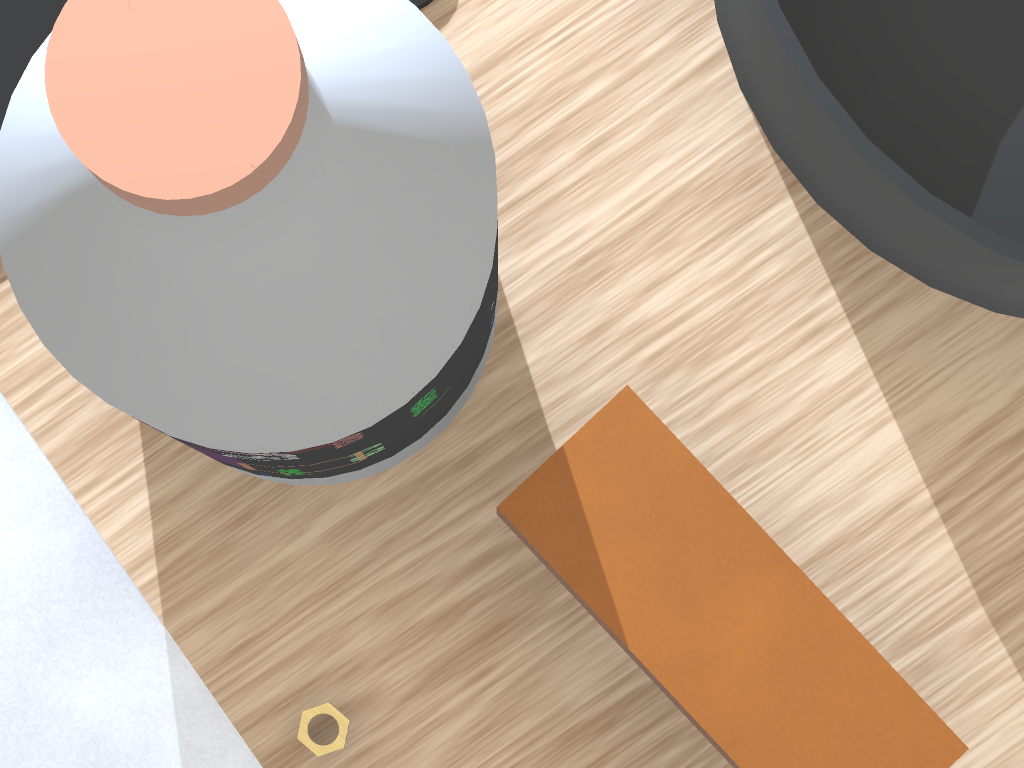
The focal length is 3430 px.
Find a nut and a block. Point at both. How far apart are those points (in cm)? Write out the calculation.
Nut: at (310, 741), depth ≈ 69.1 cm
Block: at (715, 605), depth ≈ 64.9 cm
Offset across the image ≈ 8.5 cm
Depth offset = 69.1 − 64.9 = 4.2 cm
Distance = √(offset across the image² + depth offset²) = √(8.5² + 4.2²) = 9.5 cm
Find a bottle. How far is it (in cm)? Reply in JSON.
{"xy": [257, 225], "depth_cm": 44.2}
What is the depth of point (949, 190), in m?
0.700
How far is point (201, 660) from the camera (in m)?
0.697
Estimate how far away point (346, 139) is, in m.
0.469
